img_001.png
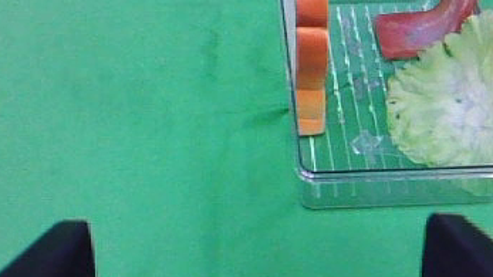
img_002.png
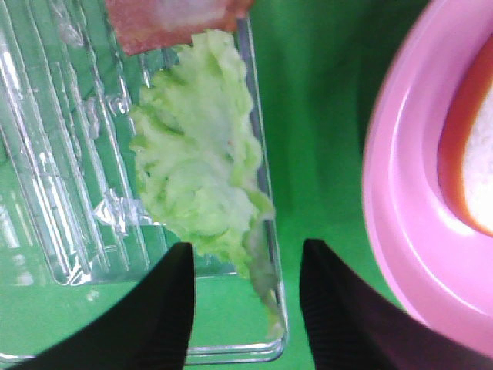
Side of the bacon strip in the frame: left.
